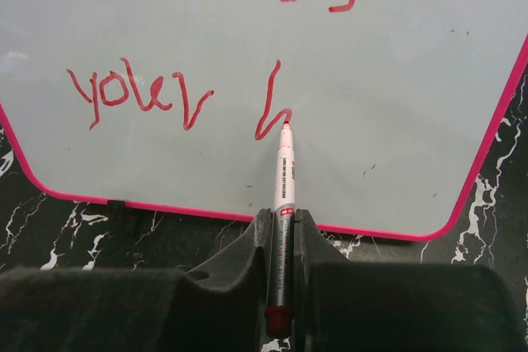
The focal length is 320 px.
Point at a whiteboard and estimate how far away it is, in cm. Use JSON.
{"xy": [390, 72], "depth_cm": 19.2}
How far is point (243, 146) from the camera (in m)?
0.227
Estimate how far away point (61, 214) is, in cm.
28.7
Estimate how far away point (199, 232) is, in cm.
28.4
